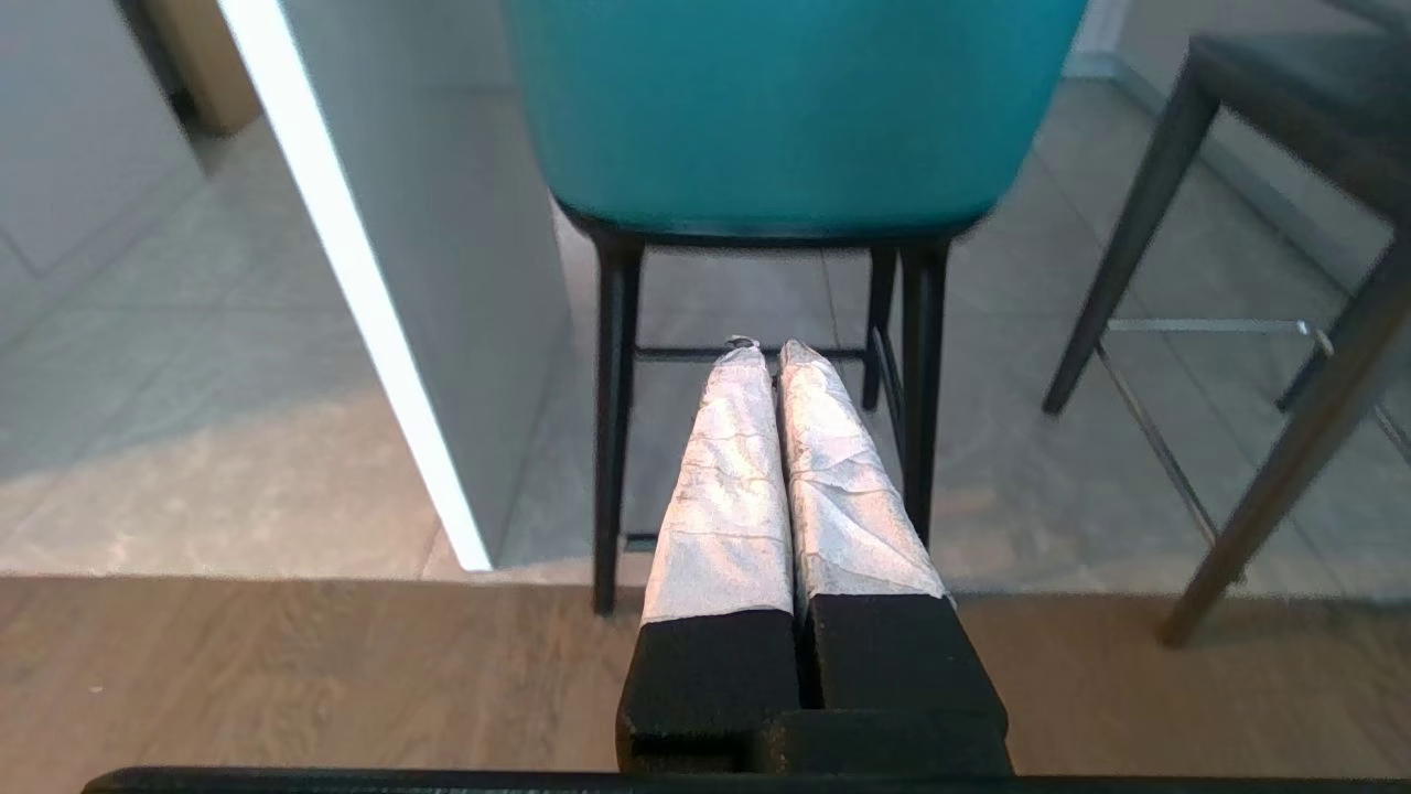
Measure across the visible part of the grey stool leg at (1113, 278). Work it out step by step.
Actual size ≈ 51.2 cm
Opposite edges: (1052, 413), (1201, 86)
Apparent size = √((1201 − 1052)² + (413 − 86)²) = 359 px
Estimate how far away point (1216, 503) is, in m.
1.038
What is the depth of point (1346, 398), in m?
0.622
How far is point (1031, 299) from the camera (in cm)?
140.3
